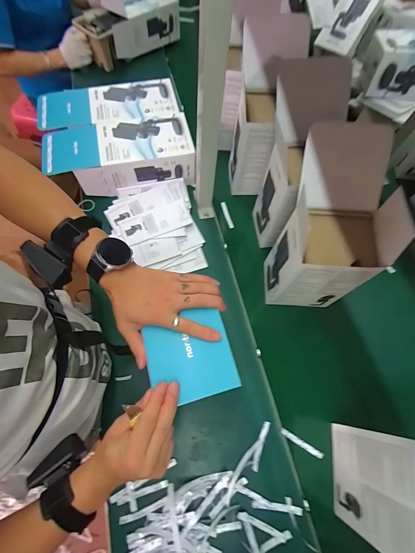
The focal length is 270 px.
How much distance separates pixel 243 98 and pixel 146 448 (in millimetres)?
666

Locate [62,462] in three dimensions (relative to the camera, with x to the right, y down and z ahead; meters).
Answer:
(-0.187, 0.241, 0.344)

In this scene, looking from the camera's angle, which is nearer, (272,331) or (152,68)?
(272,331)

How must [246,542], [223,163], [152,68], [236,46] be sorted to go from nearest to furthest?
[246,542], [236,46], [223,163], [152,68]

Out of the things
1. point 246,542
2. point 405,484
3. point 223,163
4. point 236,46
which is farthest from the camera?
point 223,163

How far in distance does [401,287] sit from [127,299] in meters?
0.700

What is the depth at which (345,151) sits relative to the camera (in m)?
0.471

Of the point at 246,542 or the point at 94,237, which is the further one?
the point at 246,542

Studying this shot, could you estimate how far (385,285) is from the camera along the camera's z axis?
0.700 meters

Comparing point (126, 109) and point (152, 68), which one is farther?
point (152, 68)

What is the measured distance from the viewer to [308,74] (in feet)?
1.791

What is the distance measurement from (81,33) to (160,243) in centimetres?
81.4

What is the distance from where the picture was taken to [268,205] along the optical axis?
0.622 meters

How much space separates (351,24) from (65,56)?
0.966 metres

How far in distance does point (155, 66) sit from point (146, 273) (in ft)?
3.499

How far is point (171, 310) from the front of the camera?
14.17 inches

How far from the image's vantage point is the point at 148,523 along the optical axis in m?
0.463

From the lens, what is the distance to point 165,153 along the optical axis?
0.672 metres

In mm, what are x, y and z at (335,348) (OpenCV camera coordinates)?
(342, 192, 711)

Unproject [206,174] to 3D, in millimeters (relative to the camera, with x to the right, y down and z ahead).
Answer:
(-2, -349, 906)

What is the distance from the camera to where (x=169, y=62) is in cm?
107.8

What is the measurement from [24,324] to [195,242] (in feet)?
1.458

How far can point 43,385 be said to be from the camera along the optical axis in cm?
32.2
